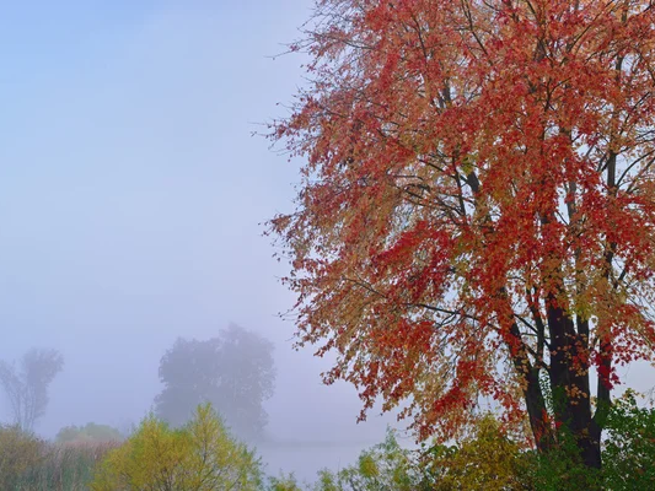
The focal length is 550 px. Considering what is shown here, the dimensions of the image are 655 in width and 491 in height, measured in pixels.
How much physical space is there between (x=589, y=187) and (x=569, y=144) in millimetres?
737

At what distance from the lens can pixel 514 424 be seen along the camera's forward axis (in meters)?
8.39

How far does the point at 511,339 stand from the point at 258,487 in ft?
19.0

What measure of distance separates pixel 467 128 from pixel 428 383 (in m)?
3.98

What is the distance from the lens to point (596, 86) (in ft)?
23.2

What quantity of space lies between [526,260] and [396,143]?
94.7 inches

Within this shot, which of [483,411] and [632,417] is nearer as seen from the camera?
[632,417]

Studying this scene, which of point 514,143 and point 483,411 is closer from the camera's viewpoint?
point 514,143

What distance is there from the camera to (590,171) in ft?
22.5

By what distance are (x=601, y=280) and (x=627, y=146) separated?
2.85 metres

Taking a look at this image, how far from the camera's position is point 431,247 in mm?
8560

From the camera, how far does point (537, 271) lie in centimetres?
694

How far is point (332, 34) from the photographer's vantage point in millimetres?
9867

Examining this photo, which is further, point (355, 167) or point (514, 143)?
point (355, 167)

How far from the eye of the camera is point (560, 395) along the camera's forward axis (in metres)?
8.03

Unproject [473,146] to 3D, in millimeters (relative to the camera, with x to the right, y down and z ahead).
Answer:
(1942, -1314, 7292)

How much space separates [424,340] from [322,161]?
11.7ft

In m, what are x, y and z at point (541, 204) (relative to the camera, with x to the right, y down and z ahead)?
(2.74, -0.53, 7.03)

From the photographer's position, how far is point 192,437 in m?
10.5

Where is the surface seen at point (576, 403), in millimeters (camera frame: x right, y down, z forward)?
(3466, 2194, 7633)

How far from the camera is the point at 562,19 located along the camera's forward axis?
8.47 metres
